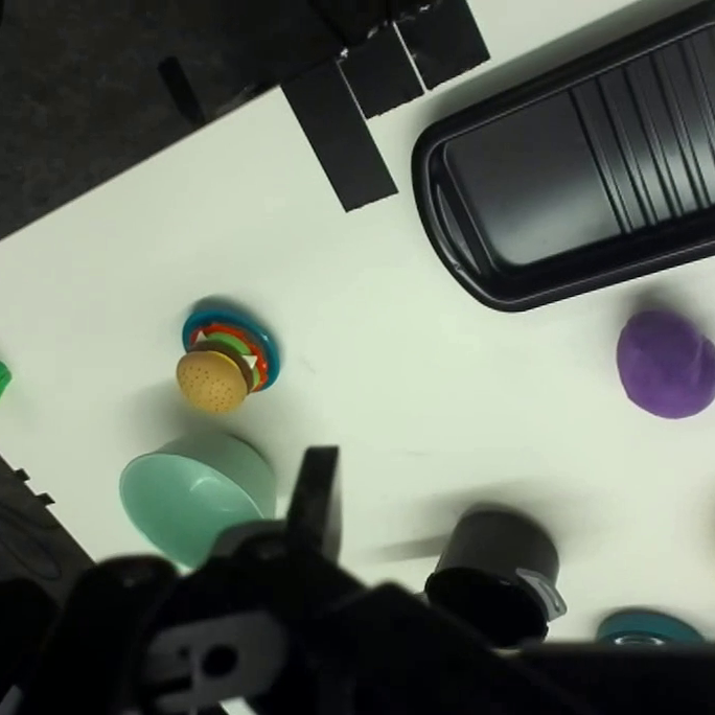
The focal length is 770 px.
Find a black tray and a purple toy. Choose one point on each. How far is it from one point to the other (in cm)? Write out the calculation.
Black tray: at (633, 165), depth ≈ 51.9 cm
Purple toy: at (670, 367), depth ≈ 54.0 cm
Gap across the image ≈ 14.0 cm
Depth gap = 54.0 - 51.9 = 2.1 cm
Distance = sqrt(gap across the image^2 + depth gap^2) = sqrt(14.0^2 + 2.1^2) = 14.2 cm
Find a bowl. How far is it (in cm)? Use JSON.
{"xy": [197, 487], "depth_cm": 83.4}
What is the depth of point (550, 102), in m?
0.513
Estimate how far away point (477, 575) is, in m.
0.724
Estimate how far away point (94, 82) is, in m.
1.590
